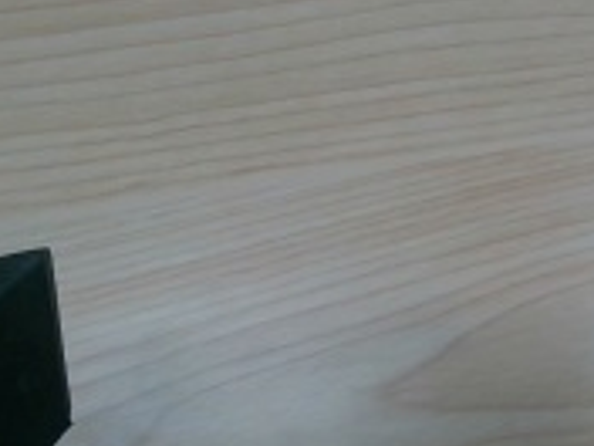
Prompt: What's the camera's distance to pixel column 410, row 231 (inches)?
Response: 5.8in

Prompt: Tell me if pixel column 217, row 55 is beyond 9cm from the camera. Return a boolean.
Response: true

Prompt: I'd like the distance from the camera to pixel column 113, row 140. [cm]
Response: 16.8cm

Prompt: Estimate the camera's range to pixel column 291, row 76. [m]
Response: 0.177m

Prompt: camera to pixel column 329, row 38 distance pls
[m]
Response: 0.184m

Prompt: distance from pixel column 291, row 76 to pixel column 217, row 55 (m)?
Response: 0.020m

